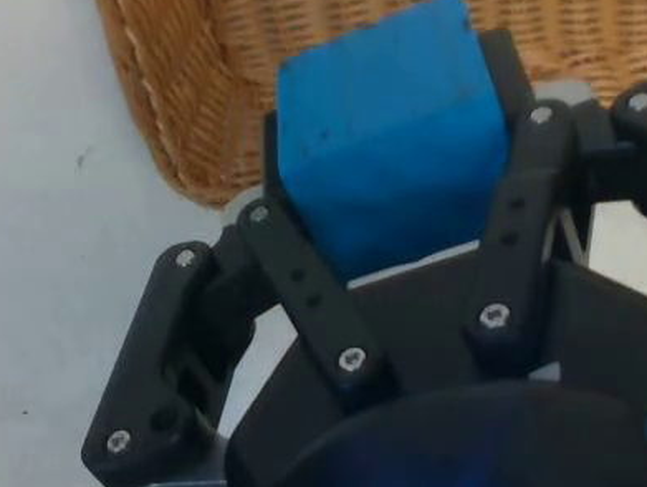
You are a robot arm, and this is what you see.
The surface at (x=22, y=250) appears at a camera distance of 0.55 meters.
Depth-wise, of the blue cube at (x=392, y=153) and the surface at (x=48, y=280), the nearer is the blue cube at (x=392, y=153).
Relative to the camera, the surface at (x=138, y=217) sits at a depth of 0.53 meters.
The estimated depth of the surface at (x=371, y=192) from the camera is 0.19 meters.
